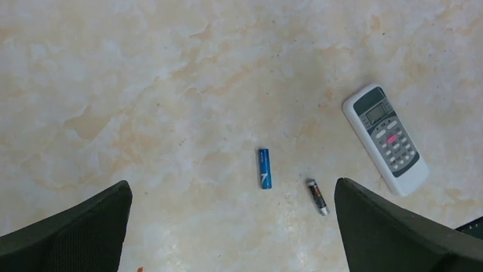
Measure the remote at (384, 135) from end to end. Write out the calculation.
Actual size ≈ 13.7 cm
Opposite edges: (358, 92), (415, 188)
Apparent size = √((415 − 358)² + (188 − 92)²) = 112 px
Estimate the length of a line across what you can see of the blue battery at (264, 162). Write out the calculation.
Actual size ≈ 4.2 cm
Opposite edges: (263, 148), (266, 188)
Apparent size = √((266 − 263)² + (188 − 148)²) = 40 px
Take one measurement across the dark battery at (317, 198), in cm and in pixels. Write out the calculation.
Actual size ≈ 4.4 cm
Opposite edges: (309, 179), (325, 215)
Apparent size = √((325 − 309)² + (215 − 179)²) = 39 px
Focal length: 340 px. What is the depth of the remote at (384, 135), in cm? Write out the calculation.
Depth = focal length × actual size / apparent size = 340 × 13.7 / 112 = 41.6 cm
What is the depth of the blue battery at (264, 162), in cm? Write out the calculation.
Depth = focal length × actual size / apparent size = 340 × 4.2 / 40 = 35.7 cm
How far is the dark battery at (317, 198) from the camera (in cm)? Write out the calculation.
Depth = focal length × actual size / apparent size = 340 × 4.4 / 39 = 38.4 cm
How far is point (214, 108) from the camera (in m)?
0.357
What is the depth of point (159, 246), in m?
0.336
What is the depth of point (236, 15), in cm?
36.9
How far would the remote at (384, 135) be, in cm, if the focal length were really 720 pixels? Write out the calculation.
Depth = focal length × actual size / apparent size = 720 × 13.7 / 112 = 88.1 cm
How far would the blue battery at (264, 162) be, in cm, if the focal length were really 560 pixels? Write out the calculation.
Depth = focal length × actual size / apparent size = 560 × 4.2 / 40 = 58.8 cm
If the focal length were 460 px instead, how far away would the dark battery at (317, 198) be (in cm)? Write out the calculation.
Depth = focal length × actual size / apparent size = 460 × 4.4 / 39 = 51.9 cm
